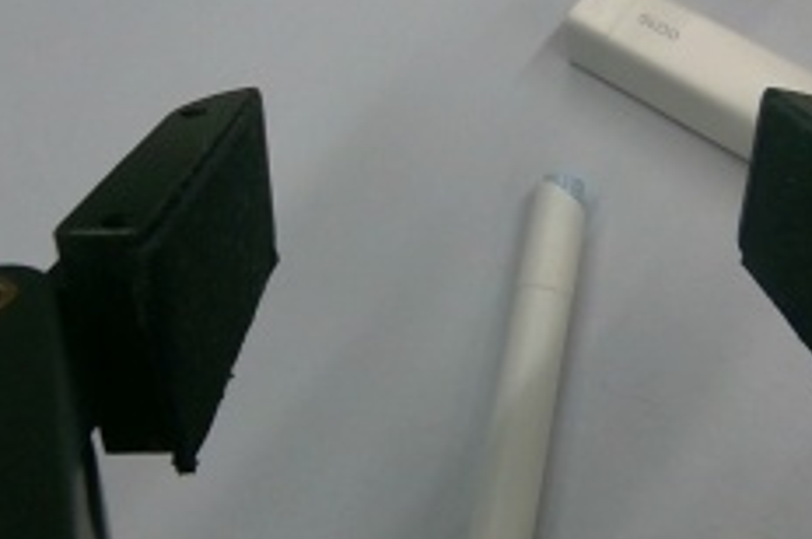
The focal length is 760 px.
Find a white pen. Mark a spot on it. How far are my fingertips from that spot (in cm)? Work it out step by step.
Where the fingertips would meet: pixel (522, 189), depth ≈ 11.2 cm
White pen: pixel (537, 369), depth ≈ 16.2 cm
Ahead = object depth - fingertip depth = 16.2 - 11.2 = 5.0 cm
Right of the fingertips ≈ 0.8 cm
Down from the fingertips ≈ 3.9 cm
Straight-line distance = √(ahead² + right² + down²) = √(5.0² + 0.8² + 3.9²) = 6.4 cm
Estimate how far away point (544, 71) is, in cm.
20.4
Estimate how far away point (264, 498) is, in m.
0.169
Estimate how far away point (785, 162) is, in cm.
9.8
